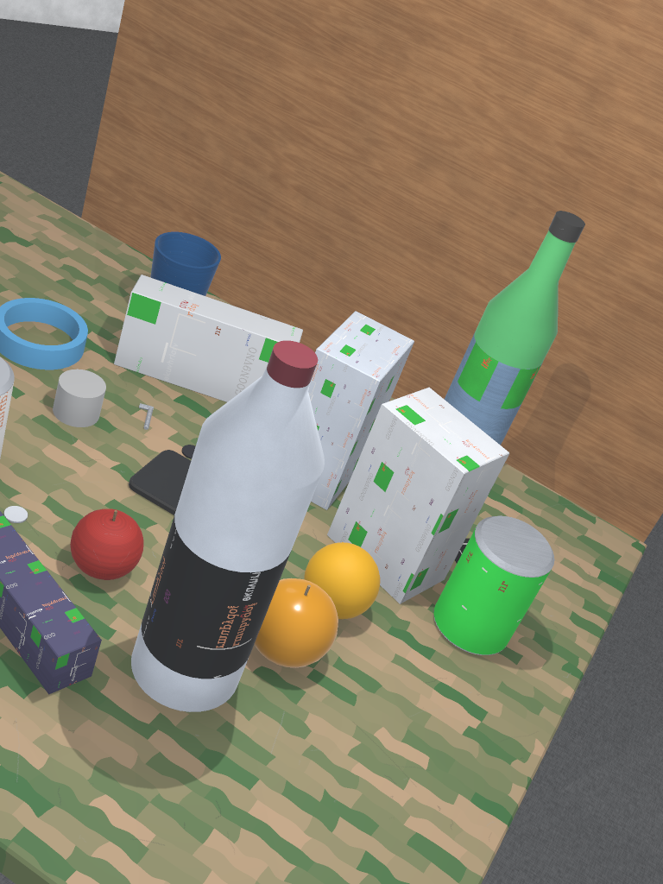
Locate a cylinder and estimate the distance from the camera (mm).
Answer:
(78,398), 1082 mm

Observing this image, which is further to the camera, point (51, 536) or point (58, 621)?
point (51, 536)

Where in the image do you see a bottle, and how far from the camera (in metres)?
(514, 336), 1.127 metres

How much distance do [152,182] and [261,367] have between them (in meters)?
0.603

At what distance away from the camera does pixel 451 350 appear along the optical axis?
155.3cm

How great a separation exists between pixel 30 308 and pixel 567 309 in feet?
2.183

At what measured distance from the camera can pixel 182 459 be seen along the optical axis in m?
1.101

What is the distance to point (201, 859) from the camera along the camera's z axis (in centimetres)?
78.6

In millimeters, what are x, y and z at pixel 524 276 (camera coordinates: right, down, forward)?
(190, -163, 1124)

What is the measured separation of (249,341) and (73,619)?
15.77 inches

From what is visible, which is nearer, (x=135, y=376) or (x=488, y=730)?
(x=488, y=730)

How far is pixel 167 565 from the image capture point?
2.698ft

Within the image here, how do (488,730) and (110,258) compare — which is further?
(110,258)

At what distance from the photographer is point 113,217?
67.95 inches

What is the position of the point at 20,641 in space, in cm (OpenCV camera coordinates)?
(-23.6, 15.2, 86.6)

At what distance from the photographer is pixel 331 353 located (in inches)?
40.93

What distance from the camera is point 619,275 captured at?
1.402 metres

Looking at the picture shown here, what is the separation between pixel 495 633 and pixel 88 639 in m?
0.362

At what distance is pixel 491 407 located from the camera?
1177 millimetres
